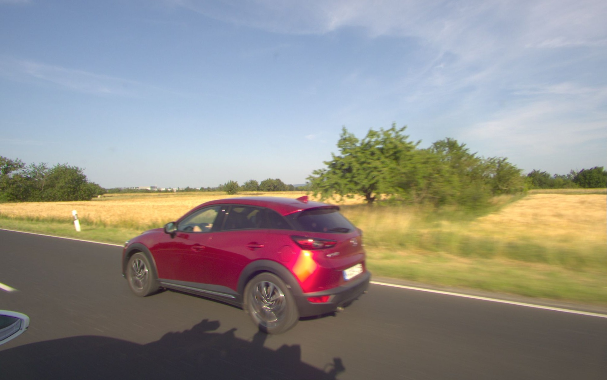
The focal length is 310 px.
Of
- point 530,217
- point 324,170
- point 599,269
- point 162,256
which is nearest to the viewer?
point 162,256

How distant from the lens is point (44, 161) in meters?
59.5

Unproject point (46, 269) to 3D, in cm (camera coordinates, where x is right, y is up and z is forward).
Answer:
(-549, -151, 662)

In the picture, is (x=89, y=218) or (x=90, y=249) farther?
(x=89, y=218)

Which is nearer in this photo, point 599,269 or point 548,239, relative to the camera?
point 599,269

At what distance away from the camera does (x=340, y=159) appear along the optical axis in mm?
19661

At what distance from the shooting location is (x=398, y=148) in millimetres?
17474

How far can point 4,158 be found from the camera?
54.7m

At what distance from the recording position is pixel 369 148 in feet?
63.8

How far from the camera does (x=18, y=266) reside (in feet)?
22.6

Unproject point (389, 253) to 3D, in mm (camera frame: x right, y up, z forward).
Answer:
(2381, -1541, 8597)

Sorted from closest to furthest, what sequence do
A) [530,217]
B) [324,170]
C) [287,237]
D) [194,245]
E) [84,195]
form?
[287,237]
[194,245]
[530,217]
[324,170]
[84,195]

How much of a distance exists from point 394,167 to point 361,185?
2084 mm

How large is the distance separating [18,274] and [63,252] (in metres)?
2.64

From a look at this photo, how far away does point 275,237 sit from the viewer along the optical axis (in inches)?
138

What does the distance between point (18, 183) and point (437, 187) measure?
6812 cm

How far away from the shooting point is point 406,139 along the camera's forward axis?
69.5 feet

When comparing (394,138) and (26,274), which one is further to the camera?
(394,138)

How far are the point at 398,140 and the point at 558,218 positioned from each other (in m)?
8.23

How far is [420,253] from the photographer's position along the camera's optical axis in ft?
28.5

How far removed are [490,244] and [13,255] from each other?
13.1 metres

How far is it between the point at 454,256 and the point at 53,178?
242 feet

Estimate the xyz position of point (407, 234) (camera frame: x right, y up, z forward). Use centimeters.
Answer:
(331, -119, 994)
